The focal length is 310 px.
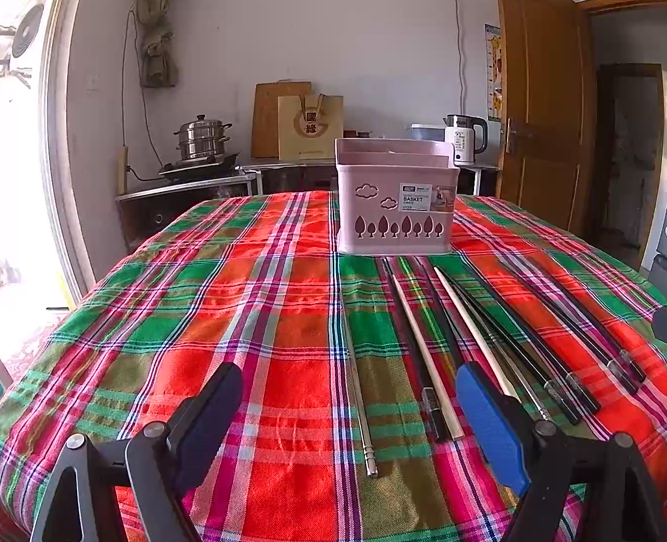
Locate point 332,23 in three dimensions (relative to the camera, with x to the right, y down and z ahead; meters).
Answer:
(-0.029, -1.406, 1.333)

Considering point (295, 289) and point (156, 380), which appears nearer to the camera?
point (156, 380)

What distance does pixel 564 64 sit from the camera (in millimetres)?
1047

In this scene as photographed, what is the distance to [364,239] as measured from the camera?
14.51 inches

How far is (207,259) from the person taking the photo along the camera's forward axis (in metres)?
0.371

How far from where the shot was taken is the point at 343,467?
131mm

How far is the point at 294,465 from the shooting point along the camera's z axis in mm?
132

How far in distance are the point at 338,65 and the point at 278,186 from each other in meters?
0.774

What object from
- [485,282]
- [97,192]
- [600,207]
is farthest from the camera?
[600,207]

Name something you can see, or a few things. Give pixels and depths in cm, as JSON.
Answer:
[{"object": "steamer pot", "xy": [203, 139], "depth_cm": 128.1}, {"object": "pink utensil basket", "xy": [396, 199], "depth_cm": 34.5}, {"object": "plaid tablecloth", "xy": [215, 311], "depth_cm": 26.4}, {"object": "kettle", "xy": [466, 144], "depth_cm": 121.6}]

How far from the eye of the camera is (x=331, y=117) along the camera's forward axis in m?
1.334

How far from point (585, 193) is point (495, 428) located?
6.981 feet

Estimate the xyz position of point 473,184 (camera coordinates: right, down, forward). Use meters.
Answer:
(0.667, -0.421, 1.331)

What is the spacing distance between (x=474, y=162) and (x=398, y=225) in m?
1.176

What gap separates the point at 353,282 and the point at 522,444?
0.838 feet

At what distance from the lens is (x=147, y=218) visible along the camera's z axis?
138.7 cm

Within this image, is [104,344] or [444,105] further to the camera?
[444,105]

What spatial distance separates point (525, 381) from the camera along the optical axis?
0.562ft
